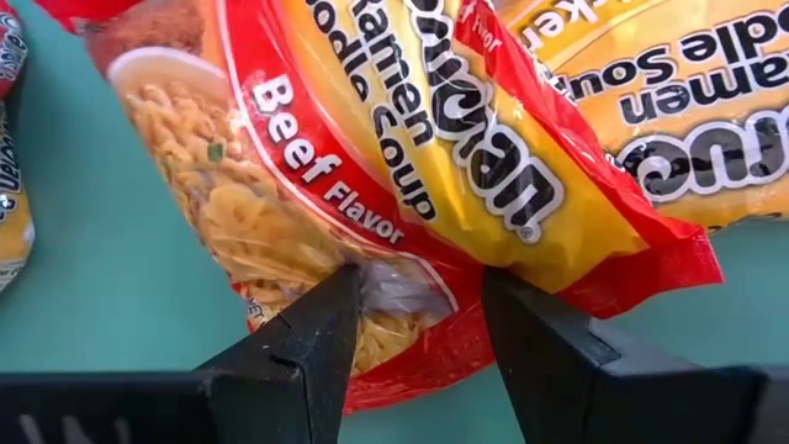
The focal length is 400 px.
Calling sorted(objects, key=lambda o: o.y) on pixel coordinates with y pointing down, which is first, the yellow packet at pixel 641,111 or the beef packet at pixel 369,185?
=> the yellow packet
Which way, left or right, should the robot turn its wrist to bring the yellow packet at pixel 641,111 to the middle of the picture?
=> right
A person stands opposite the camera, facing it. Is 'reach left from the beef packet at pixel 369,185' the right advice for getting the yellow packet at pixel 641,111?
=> yes
